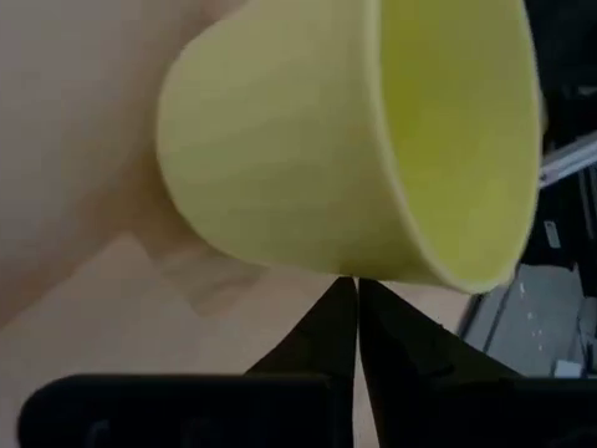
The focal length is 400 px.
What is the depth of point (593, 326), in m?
3.465
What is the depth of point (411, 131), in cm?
14.1
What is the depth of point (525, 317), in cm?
268.5
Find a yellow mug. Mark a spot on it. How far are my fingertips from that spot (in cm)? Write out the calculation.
Where the fingertips would meet: at (359, 298), depth ≈ 11.0 cm
Yellow mug: at (348, 126), depth ≈ 7.1 cm
Ahead = object depth - fingertip depth = 7.1 - 11.0 = -3.9 cm
Right of the fingertips ≈ -0.5 cm
Down from the fingertips ≈ -3.7 cm
Distance = sqrt(ahead^2 + right^2 + down^2) = sqrt((-3.9)^2 + (-0.5)^2 + (-3.7)^2) = 5.4 cm
